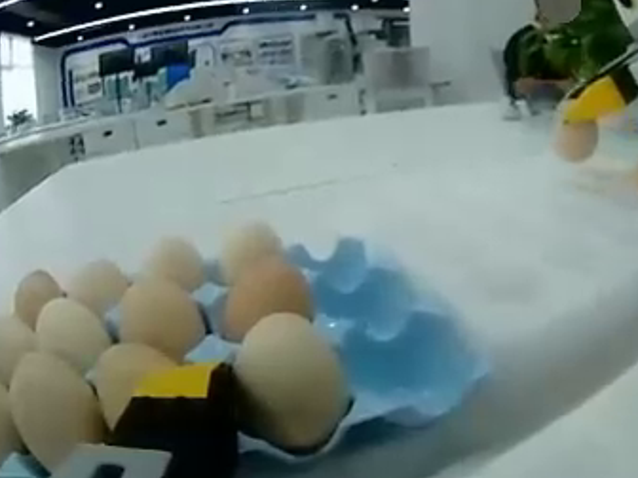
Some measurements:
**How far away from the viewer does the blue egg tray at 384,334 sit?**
168 millimeters.

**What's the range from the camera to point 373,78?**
2802 millimeters.

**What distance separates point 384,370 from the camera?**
153 millimeters.

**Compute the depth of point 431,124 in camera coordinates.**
828 millimeters.

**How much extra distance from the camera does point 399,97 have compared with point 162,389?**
2735 millimeters.

